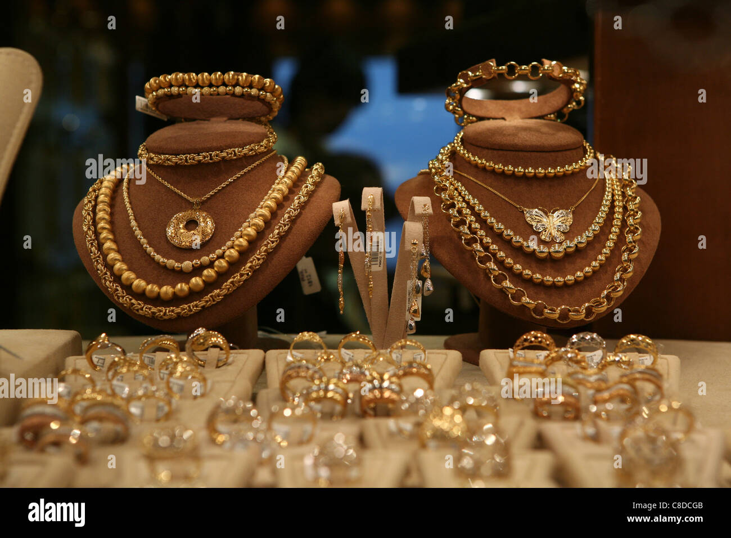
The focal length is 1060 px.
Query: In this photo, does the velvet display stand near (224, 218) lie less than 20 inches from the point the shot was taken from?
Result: No
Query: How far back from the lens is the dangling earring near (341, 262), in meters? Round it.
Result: 0.80 meters
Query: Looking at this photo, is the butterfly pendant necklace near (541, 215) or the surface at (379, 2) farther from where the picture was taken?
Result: The surface at (379, 2)
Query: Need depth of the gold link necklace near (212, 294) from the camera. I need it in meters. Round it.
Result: 0.77 meters
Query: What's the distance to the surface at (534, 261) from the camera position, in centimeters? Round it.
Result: 80 centimeters
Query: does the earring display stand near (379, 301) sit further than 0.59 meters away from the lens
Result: Yes
